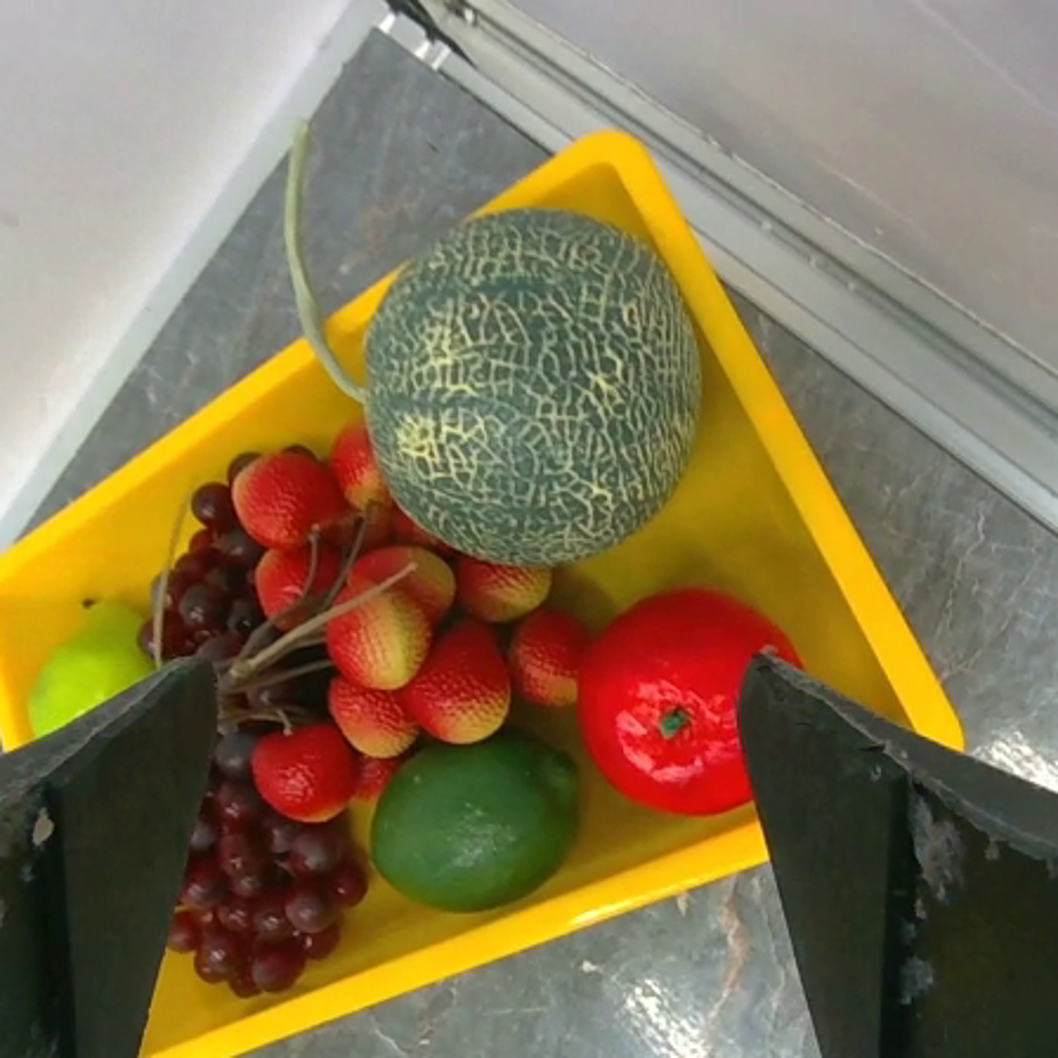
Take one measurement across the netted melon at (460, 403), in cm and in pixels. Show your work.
Real span: about 10.4 cm
Endpoints: (424, 528), (517, 211)
Span in the image = sqrt((517 - 424)^2 + (528 - 211)^2) = 330 px
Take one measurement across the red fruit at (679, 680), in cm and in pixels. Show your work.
Real span: about 7.3 cm
Endpoints: (641, 805), (708, 590)
Span in the image = sqrt((708 - 641)^2 + (805 - 590)^2) = 225 px
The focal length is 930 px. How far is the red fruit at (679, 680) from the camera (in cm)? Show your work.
Depth = focal length * real span / span in the image = 930 * 7.3 / 225 = 30.2 cm
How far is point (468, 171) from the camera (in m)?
0.418
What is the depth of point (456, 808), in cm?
32.4
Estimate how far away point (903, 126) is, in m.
0.265
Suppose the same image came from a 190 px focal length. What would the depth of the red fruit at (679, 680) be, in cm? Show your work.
Depth = focal length * real span / span in the image = 190 * 7.3 / 225 = 6.2 cm
